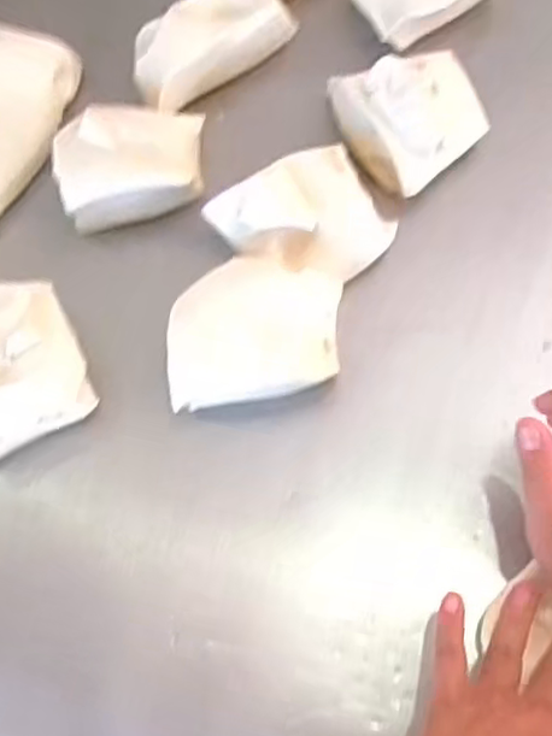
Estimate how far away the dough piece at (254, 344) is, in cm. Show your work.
Endpoints: (166, 334), (337, 334)
Actual span ≈ 11.1 cm
Span in pixels = 337 - 166 = 171 px
Focal length ≈ 780 px
Distance = focal length * actual span / span in pixels = 780 * 11.1 / 171 = 50.6 cm
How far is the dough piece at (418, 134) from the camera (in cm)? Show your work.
Endpoints: (380, 57), (439, 175)
Actual span ≈ 9.7 cm
Span in pixels = sqrt((439 - 380)^2 + (175 - 57)^2) = 132 px
Distance = focal length * actual span / span in pixels = 780 * 9.7 / 132 = 57.3 cm
